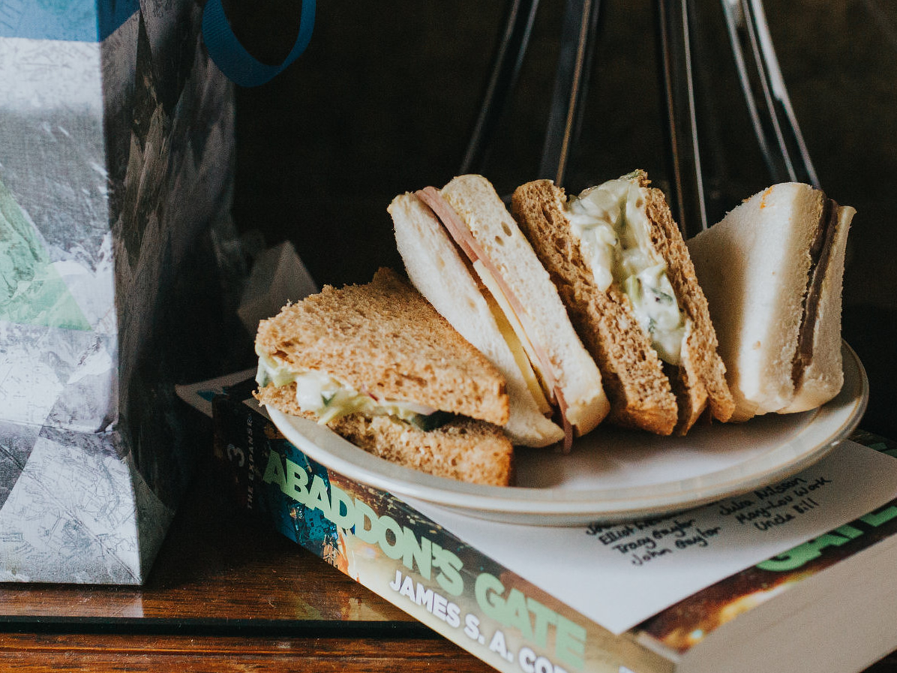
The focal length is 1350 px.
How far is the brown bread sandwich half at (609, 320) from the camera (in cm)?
46.5
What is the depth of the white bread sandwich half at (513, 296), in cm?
46.8
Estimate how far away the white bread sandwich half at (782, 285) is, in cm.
47.9
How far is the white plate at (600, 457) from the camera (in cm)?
43.5
